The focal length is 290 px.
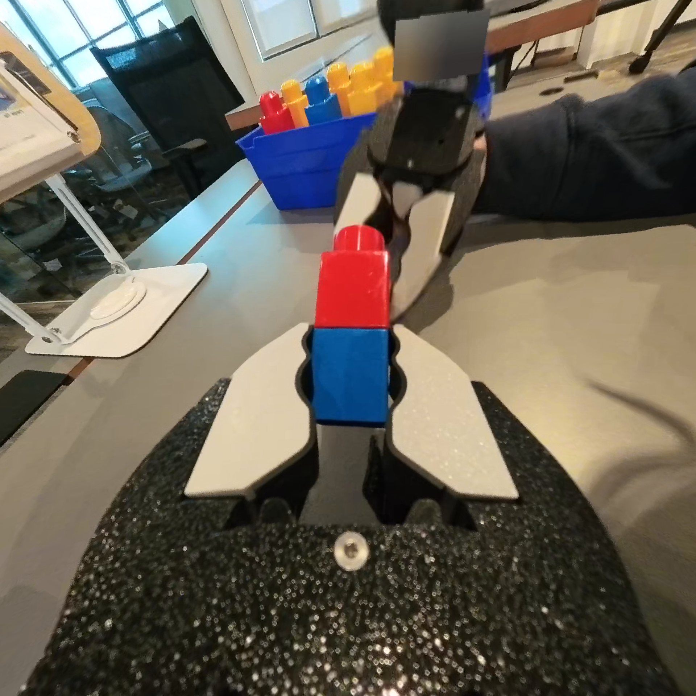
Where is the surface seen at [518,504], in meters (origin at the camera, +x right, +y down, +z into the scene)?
(0.036, 0.033, 0.061)

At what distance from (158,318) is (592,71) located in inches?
31.09

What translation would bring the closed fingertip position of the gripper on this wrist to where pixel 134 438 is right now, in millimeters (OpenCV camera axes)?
(-174, 82, 93)

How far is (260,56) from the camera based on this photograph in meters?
3.307

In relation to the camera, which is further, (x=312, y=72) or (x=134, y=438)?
(x=312, y=72)

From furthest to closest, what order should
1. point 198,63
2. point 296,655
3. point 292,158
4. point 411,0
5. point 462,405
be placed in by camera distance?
point 198,63 > point 292,158 > point 411,0 > point 462,405 > point 296,655

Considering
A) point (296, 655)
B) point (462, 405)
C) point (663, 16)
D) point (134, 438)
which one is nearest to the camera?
point (296, 655)

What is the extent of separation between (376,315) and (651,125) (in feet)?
0.883

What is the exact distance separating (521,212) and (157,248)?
1.809 feet

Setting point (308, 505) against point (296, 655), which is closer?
point (296, 655)

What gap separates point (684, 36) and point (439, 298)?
4258 mm

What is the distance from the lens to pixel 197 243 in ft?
1.557

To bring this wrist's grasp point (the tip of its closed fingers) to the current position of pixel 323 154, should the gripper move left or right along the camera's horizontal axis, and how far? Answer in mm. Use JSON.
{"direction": "left", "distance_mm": 31}

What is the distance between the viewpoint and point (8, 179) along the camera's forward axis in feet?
0.904

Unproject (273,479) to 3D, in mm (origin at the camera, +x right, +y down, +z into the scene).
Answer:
(-17, 29, 65)

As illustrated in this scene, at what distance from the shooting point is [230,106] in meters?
1.291

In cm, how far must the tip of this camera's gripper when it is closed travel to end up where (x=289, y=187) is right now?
37.1

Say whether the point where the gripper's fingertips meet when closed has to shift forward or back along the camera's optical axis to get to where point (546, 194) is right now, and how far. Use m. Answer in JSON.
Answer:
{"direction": "forward", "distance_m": 0.109}

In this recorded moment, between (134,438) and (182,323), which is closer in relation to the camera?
(134,438)

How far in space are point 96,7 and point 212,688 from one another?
5837 mm

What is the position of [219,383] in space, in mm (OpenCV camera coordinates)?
(-41, 11, 92)

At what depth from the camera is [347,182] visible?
0.703 ft

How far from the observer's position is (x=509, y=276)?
243 mm

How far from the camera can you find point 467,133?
19.0cm

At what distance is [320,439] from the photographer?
19.3 centimetres

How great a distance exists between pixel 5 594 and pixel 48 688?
247 mm

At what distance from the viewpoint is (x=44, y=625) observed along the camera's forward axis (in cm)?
16.4
